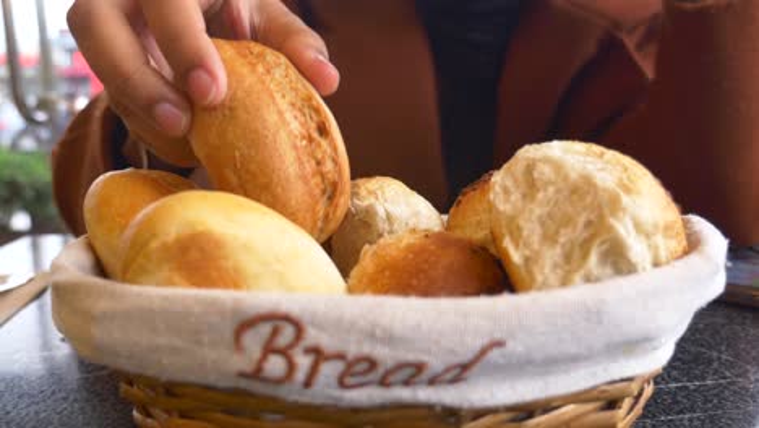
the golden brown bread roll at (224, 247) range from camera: 16 inches
